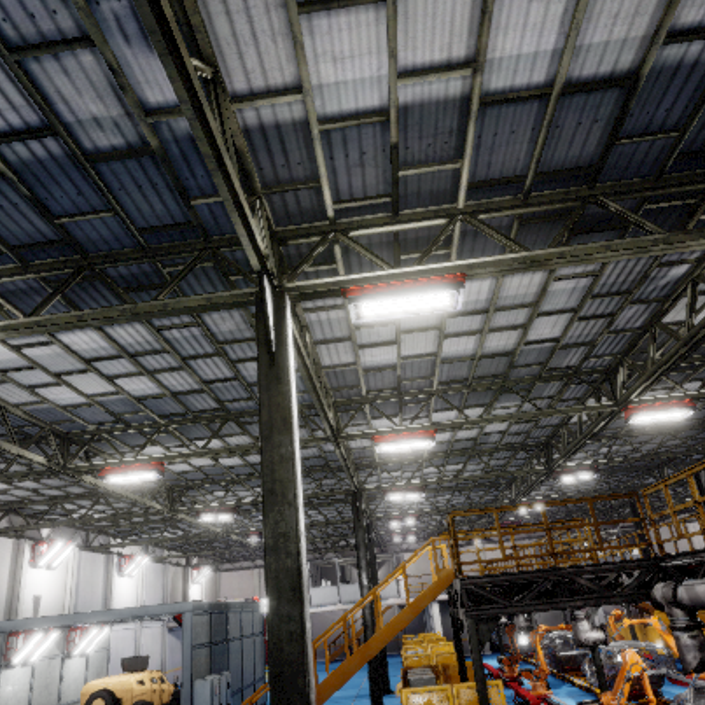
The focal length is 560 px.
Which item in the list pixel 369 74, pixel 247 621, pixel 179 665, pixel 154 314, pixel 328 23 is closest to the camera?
pixel 328 23

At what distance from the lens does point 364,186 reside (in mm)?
7890

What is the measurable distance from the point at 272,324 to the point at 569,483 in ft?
92.7

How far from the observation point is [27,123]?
253 inches

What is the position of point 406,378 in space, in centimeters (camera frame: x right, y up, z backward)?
(141, -72, -1452)

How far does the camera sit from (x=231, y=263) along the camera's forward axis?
27.5 ft

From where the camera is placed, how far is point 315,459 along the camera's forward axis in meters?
21.1

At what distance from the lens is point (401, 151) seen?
7374mm

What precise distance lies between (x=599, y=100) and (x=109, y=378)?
35.4 feet

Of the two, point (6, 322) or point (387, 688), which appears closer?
point (6, 322)

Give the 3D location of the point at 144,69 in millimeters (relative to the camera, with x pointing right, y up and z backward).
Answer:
(-2166, 2930, -5975)

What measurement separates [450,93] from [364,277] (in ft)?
8.43

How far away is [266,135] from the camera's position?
22.7 feet

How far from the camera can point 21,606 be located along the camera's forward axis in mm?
23336

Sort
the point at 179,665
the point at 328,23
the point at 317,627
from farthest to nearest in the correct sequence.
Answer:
the point at 317,627 > the point at 179,665 > the point at 328,23

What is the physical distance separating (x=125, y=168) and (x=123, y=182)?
0.86 ft

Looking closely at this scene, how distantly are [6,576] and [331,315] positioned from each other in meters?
21.1

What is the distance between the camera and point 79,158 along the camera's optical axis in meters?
6.85

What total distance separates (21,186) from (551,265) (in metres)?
7.09

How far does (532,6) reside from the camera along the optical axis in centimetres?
580

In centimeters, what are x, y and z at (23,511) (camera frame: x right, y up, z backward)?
(-1466, -715, -2449)

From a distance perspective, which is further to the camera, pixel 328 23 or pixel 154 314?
pixel 154 314

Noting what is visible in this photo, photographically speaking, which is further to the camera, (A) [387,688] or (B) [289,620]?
(A) [387,688]
